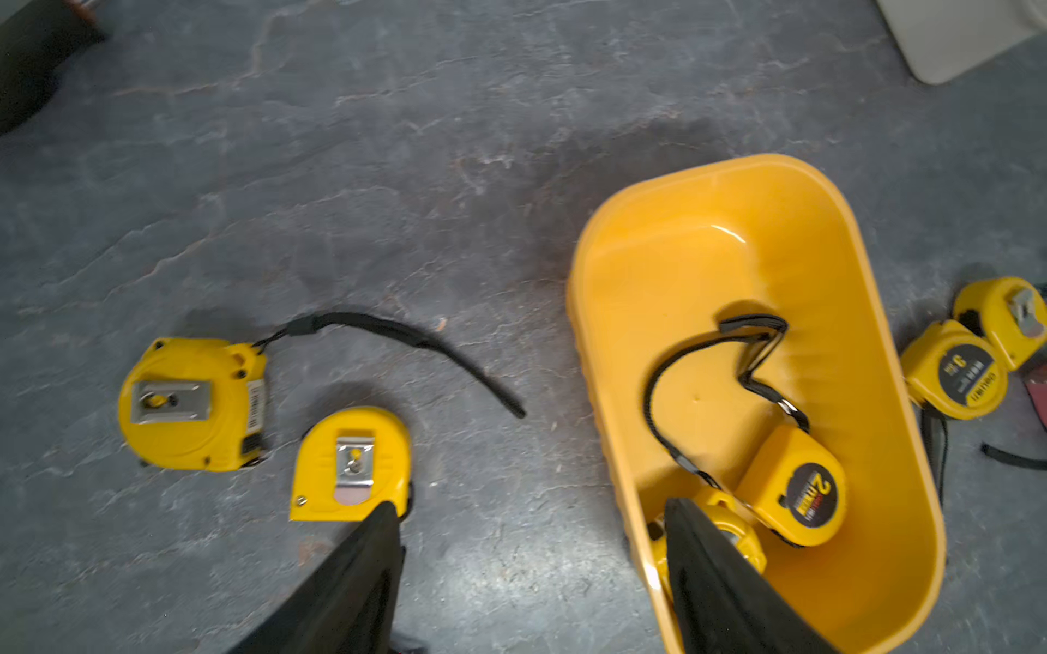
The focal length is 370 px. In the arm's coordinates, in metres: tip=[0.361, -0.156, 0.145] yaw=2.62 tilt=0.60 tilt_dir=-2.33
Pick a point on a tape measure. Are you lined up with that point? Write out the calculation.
Tape measure: pixel (794, 484)
Spot straight below the gripper: (494, 429)
Gap right in the picture ≈ 0.183 m
Gap up in the picture ≈ -0.032 m
Picture right, in the arm's axes = (cos(yaw), sin(yaw)) = (cos(2.62), sin(2.62)) = (-0.867, 0.498)
Picture up, in the arm's axes = (-sin(yaw), cos(yaw)) = (-0.498, -0.867)
Move = gap right * picture right + gap up * picture up = 0.183 * (-0.867, 0.498) + (-0.032) * (-0.498, -0.867) = (-0.143, 0.119) m
Goal = tip + move = (0.361, -0.156) + (-0.143, 0.119) = (0.218, -0.037) m
Distance to move = sqrt((-0.143)^2 + 0.119^2) = 0.186 m
Lined up (within 0.02 m)? 0.186 >= 0.02, so no
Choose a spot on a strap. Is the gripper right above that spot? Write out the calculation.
Strap: pixel (311, 323)
Spot straight below the gripper: (494, 429)
Gap right in the picture ≈ -0.106 m
Gap up in the picture ≈ 0.060 m
Picture right, in the arm's axes = (cos(yaw), sin(yaw)) = (cos(2.62), sin(2.62)) = (-0.867, 0.498)
Picture up, in the arm's axes = (-sin(yaw), cos(yaw)) = (-0.498, -0.867)
Move = gap right * picture right + gap up * picture up = -0.106 * (-0.867, 0.498) + 0.060 * (-0.498, -0.867) = (0.062, -0.105) m
Goal = tip + move = (0.361, -0.156) + (0.062, -0.105) = (0.423, -0.261) m
Distance to move = sqrt(0.062^2 + (-0.105)^2) = 0.122 m
Lined up (within 0.02 m)? 0.122 >= 0.02, so no
